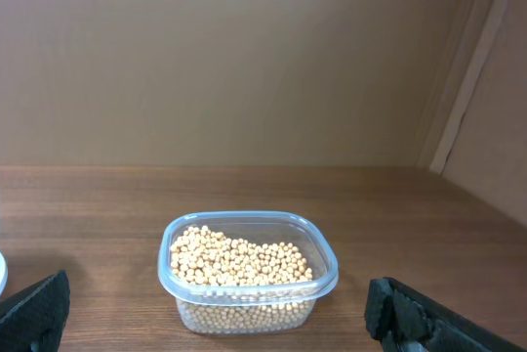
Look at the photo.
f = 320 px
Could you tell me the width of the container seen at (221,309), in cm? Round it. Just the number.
16
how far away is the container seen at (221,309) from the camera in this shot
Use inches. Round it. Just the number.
10
